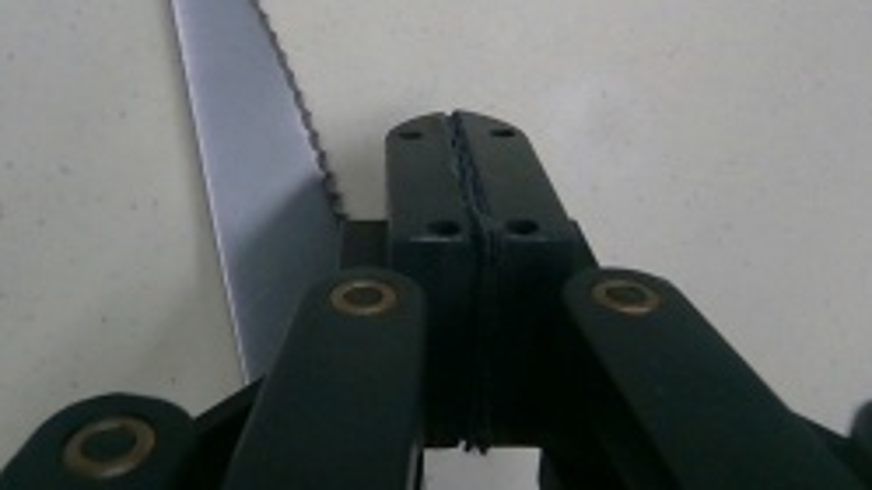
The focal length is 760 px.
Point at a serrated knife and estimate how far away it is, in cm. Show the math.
Location: (239, 120)
Endpoints: (194, 115), (297, 94)
Apparent span = √((297 − 194)² + (115 − 94)²) = 105 px
Actual span ≈ 1.4 cm
Depth = focal length × actual span ÷ apparent span = 760 × 1.4 ÷ 105 = 10.1 cm
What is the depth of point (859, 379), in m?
0.14
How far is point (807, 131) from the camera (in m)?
0.14
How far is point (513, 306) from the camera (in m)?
0.08
